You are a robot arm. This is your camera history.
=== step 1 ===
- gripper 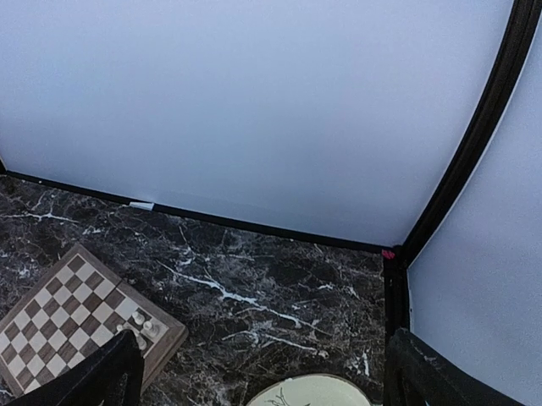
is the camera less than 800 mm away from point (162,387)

yes

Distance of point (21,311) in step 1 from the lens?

Maybe 368 mm.

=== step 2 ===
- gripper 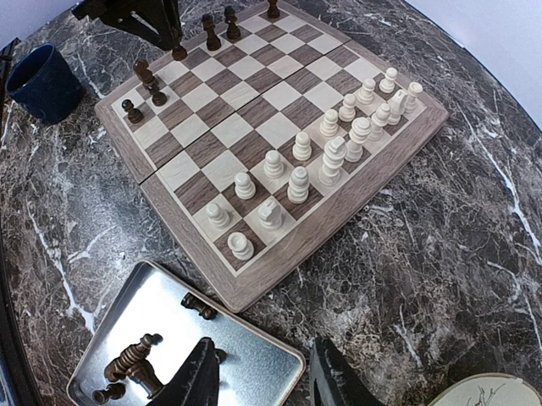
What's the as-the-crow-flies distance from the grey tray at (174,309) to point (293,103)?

218 mm

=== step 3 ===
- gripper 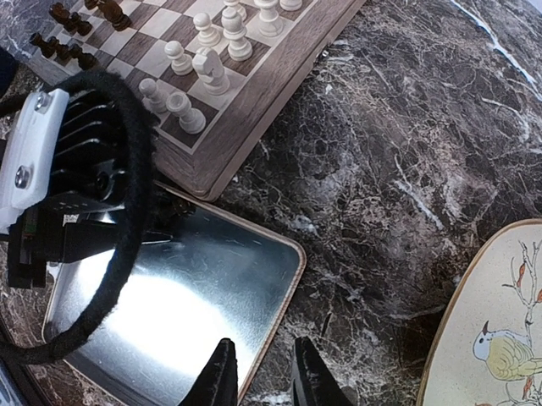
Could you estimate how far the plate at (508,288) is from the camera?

The camera is 149 mm from the plate at (508,288).

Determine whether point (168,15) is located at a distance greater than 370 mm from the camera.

no

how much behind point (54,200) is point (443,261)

Point (443,261) sits 105 mm further back.

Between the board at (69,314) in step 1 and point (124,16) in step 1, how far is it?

About 487 mm apart.

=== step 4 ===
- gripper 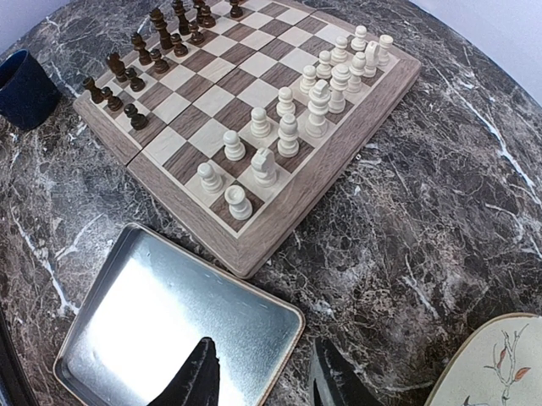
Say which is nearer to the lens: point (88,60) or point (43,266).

Point (43,266) is closer to the camera.

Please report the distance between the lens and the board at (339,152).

226 mm, roughly.

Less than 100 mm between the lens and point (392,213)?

no

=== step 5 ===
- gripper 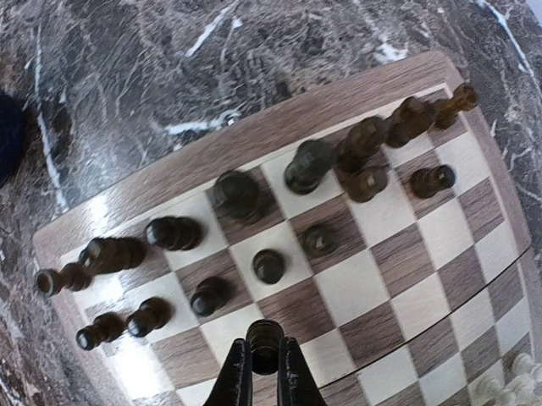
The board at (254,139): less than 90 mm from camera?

no

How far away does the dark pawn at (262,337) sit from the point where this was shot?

Depth: 90 mm.

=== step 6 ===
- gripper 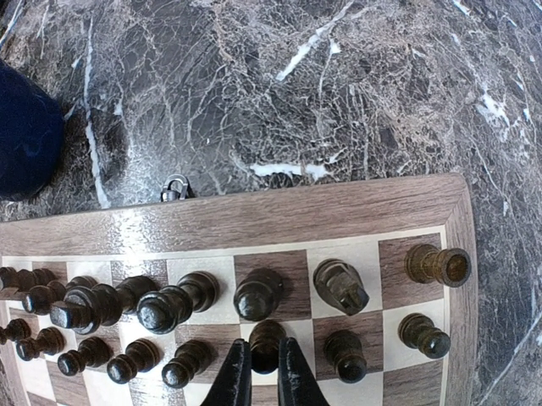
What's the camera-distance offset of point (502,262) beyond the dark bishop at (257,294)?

by 52 mm

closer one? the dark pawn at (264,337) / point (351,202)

Going with the dark pawn at (264,337).

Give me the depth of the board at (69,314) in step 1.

I'd say 385 mm.

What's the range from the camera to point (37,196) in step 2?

It's about 287 mm away.

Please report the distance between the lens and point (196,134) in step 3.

Looks like 180 mm.

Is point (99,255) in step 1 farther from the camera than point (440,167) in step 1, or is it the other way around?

My answer is point (99,255) in step 1.

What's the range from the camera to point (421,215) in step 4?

Around 227 mm.

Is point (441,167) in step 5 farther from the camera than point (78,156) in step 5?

no

